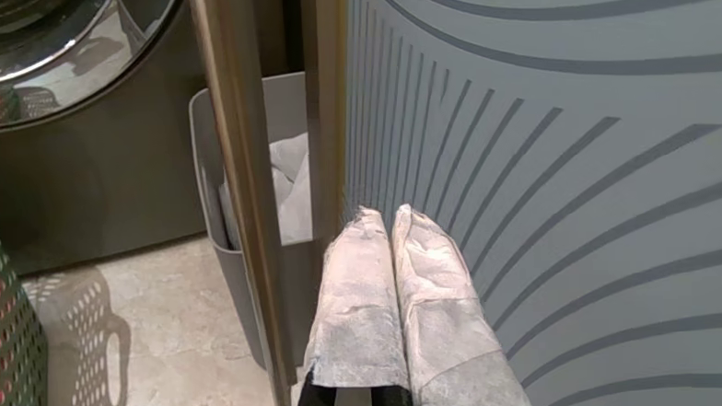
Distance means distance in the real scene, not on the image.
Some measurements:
**How far does the spot at pixel (229, 0) sit from the spot at pixel (157, 357)? Use a full sentence.**
As the crow flies, the spot at pixel (157, 357) to the spot at pixel (229, 0) is 68.2 cm.

**What is the direct line distance between the spot at pixel (63, 405) and the spot at pixel (4, 313)? Use a full sentence.**
Taking depth into account, the spot at pixel (63, 405) and the spot at pixel (4, 313) are 18.5 cm apart.

**Is the spot at pixel (229, 0) or the spot at pixel (143, 293) the nearer one? Use a full sentence.**
The spot at pixel (229, 0) and the spot at pixel (143, 293) differ in depth, and the closer of them is the spot at pixel (229, 0).

**Given the spot at pixel (319, 43) and the spot at pixel (4, 313), return the one farther from the camera. Use a full sentence.**
Of the pair the spot at pixel (319, 43) and the spot at pixel (4, 313), the one farther out is the spot at pixel (4, 313).

